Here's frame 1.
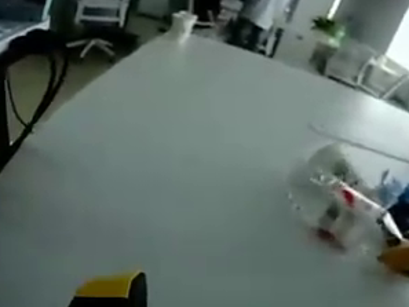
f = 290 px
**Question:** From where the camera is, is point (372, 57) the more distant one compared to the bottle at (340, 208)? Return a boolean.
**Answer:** True

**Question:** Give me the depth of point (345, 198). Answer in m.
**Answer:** 0.30

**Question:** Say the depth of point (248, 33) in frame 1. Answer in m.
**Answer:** 2.61

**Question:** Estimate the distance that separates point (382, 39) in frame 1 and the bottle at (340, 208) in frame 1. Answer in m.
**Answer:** 4.99

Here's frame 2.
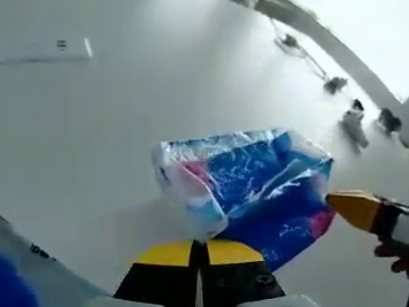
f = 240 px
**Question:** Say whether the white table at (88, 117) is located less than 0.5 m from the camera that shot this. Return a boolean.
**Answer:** True

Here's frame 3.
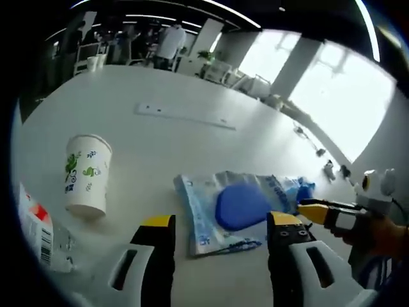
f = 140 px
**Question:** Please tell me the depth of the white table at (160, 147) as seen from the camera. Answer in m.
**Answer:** 0.23

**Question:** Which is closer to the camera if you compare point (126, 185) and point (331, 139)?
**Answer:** point (126, 185)

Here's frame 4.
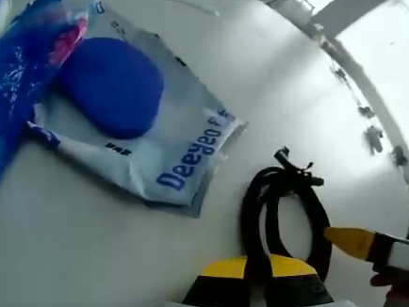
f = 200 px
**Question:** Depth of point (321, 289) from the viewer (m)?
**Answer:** 0.05

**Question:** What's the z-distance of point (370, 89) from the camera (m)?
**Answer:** 1.49

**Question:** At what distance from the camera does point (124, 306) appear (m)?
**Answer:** 0.07

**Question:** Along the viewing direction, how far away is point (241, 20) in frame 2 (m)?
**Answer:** 0.77

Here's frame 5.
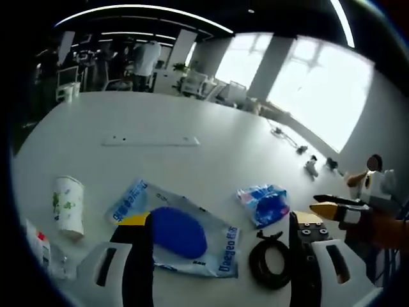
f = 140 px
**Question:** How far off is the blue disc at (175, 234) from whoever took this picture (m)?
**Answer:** 0.18

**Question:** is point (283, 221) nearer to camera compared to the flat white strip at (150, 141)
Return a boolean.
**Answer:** True

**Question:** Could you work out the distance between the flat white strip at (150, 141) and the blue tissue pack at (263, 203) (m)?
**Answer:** 0.34

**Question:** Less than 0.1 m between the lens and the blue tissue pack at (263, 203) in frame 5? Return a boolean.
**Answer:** False

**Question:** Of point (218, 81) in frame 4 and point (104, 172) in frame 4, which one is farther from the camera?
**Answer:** point (218, 81) in frame 4

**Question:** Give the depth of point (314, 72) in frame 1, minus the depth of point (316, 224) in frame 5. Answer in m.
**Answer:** 3.09

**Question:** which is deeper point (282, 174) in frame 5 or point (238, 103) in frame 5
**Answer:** point (238, 103) in frame 5

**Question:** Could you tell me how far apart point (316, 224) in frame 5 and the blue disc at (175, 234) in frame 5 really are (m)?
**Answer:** 0.18

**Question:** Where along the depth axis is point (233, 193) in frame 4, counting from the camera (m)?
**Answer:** 0.14

